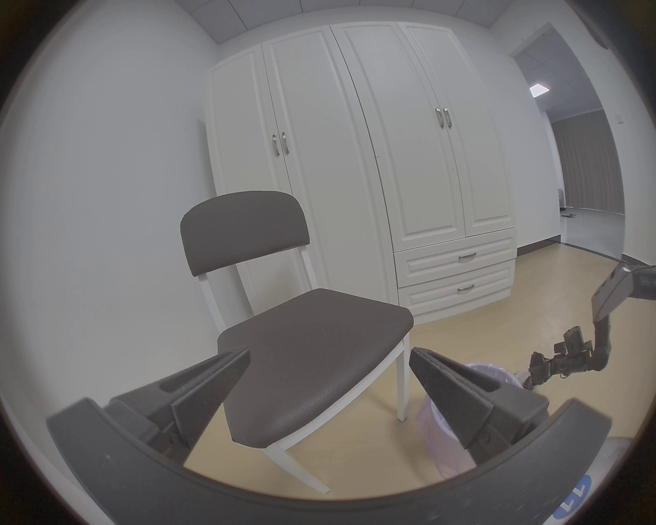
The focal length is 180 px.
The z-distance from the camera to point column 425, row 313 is 89cm.
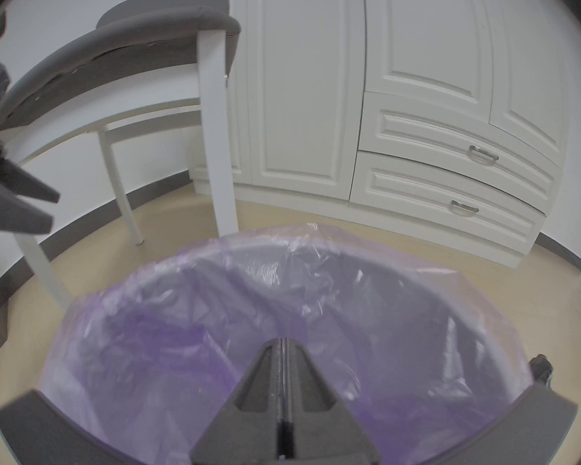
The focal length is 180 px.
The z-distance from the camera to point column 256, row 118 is 62cm.
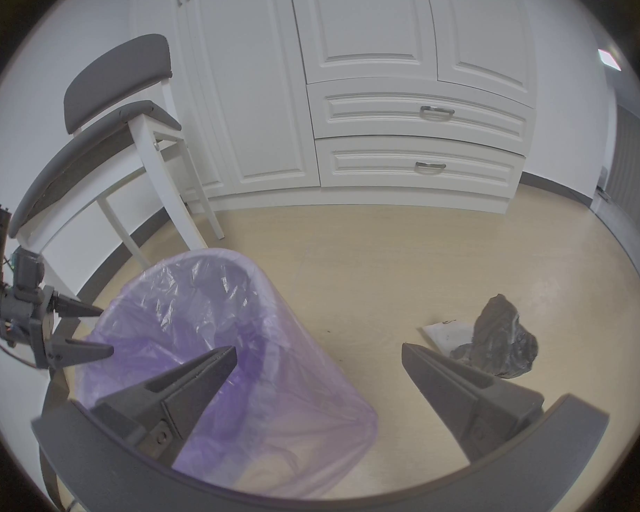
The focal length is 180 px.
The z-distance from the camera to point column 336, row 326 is 35cm.
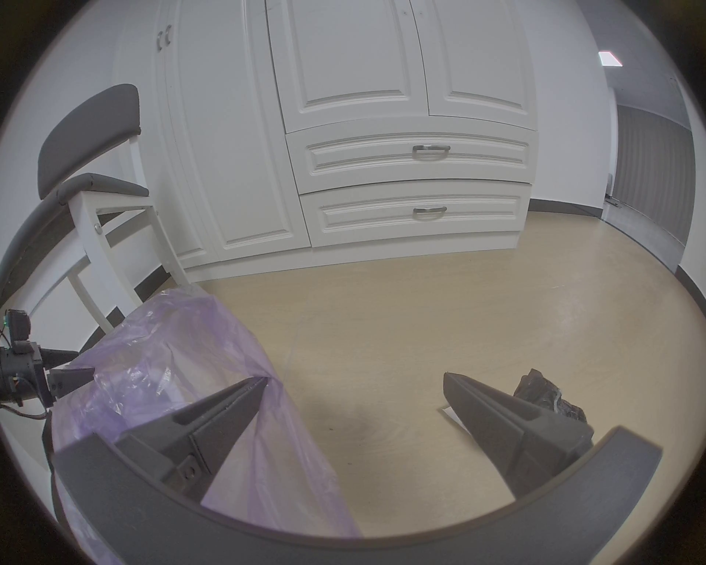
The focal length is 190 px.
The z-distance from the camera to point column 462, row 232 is 59cm.
